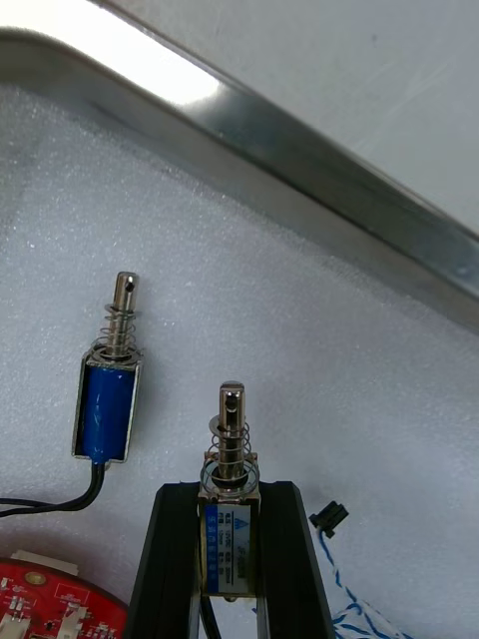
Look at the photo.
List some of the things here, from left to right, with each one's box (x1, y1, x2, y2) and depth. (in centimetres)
red circuit board: [0, 559, 127, 639]; 11.7 cm
metal tray: [0, 0, 479, 327]; 7.3 cm
black wire connector: [309, 501, 348, 538]; 12.5 cm

